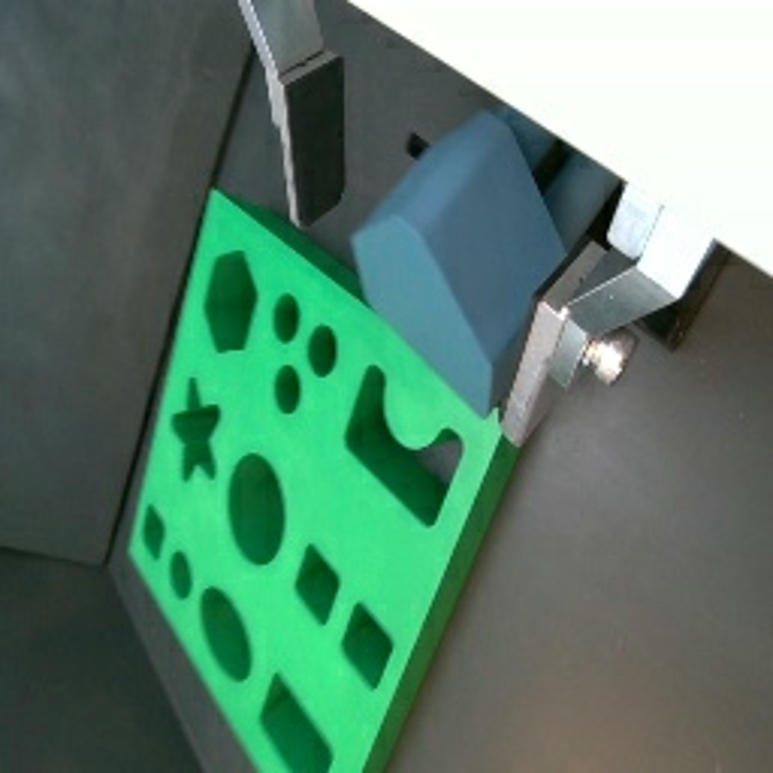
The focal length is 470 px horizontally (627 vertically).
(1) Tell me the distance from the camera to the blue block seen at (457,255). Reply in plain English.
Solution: It's about 138 mm away.
